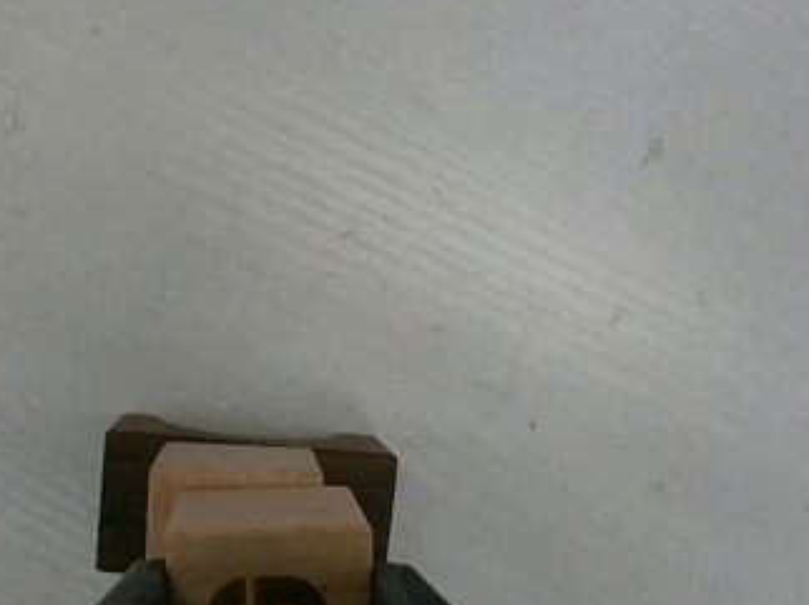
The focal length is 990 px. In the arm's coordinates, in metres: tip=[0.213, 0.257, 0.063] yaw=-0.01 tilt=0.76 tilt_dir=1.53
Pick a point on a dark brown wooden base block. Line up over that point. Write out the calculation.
Dark brown wooden base block: at (126, 513)
Going straight down, the gripper lands at: (277, 566)
Error right in the picture ≈ -0.029 m
Error up in the picture ≈ 0.000 m
Picture right, in the arm's axes = (cos(yaw), sin(yaw)) = (cos(-0.01), sin(-0.01)) = (1.000, -0.010)
Picture up, in the arm's axes = (-sin(yaw), cos(yaw)) = (0.010, 1.000)
Move = error right × picture right + error up × picture up = -0.029 × (1.000, -0.010) + 0.000 × (0.010, 1.000) = (-0.029, 0.000) m
Target = tip + move = (0.213, 0.257) + (-0.029, 0.000) = (0.184, 0.257) m
Length of the move = √((-0.029)² + 0.000²) = 0.029 m
Lined up already (within 0.02 m)? 0.029 ≥ 0.02, so no
